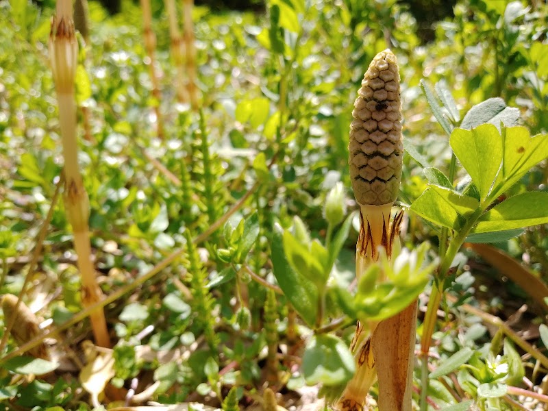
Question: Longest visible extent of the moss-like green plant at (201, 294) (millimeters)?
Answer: 33 millimetres

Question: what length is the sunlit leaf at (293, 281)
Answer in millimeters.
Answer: 19 millimetres

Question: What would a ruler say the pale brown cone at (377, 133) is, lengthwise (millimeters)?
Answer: 30 millimetres

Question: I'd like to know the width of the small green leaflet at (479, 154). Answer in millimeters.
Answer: 8 millimetres

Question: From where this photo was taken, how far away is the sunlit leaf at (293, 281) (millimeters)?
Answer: 140 millimetres

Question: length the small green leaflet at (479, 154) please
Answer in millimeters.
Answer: 13 millimetres

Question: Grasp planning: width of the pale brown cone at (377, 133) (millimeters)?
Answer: 10 millimetres

